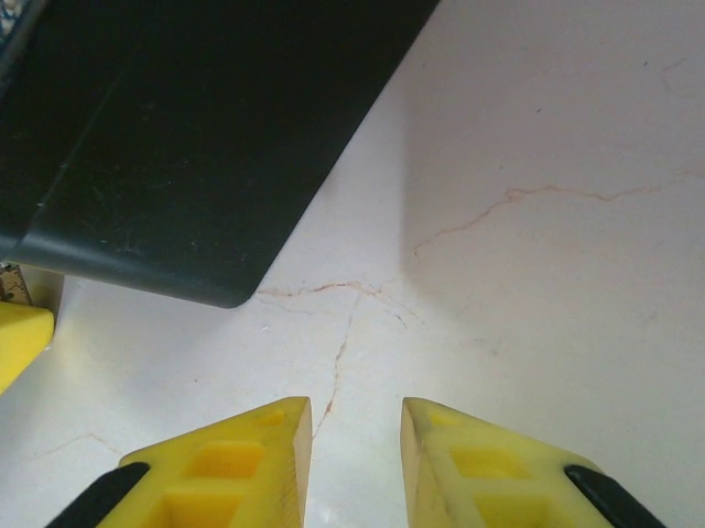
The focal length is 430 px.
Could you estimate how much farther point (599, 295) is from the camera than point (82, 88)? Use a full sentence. Compared with point (82, 88), point (599, 295) is farther from the lens by 0.8 in.
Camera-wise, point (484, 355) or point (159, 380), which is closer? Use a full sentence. Measured from the camera, the closer of point (484, 355) and point (159, 380) is point (484, 355).
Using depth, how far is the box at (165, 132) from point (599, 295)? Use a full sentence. The Euclidean distance from the box at (165, 132) to point (599, 295) measures 4.0 in.
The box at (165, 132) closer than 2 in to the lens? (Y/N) N
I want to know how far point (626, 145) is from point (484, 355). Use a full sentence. Taking depth into account, point (626, 145) and point (484, 355) are 2.4 in apart.
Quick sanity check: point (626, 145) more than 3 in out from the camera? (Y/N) Y
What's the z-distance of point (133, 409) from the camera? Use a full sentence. The camera sees point (133, 409) at a depth of 6.1 in.
